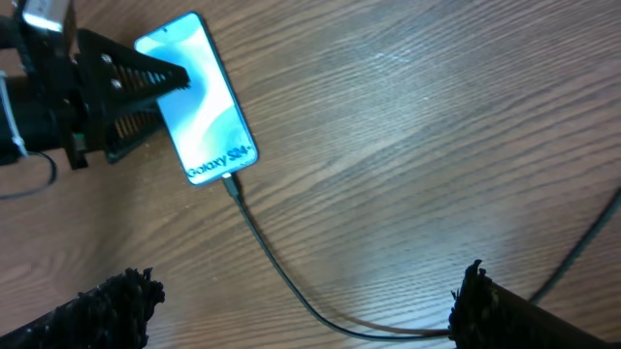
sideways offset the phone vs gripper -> 105 mm left.
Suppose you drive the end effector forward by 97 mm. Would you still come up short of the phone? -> Yes.
